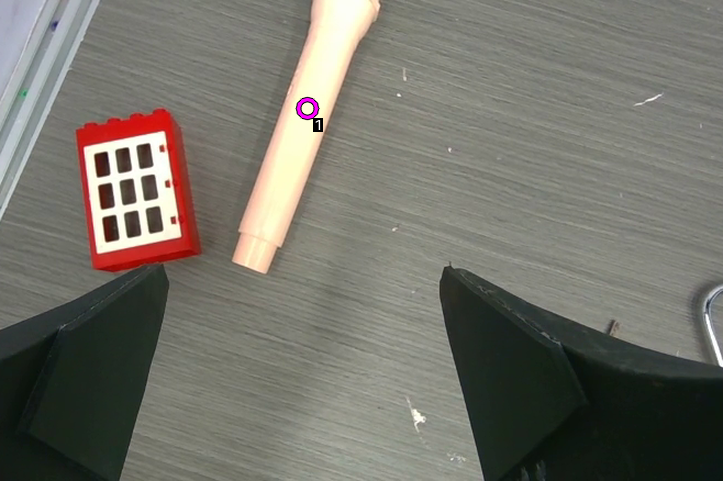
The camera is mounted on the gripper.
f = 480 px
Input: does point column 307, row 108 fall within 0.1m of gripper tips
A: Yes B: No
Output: B
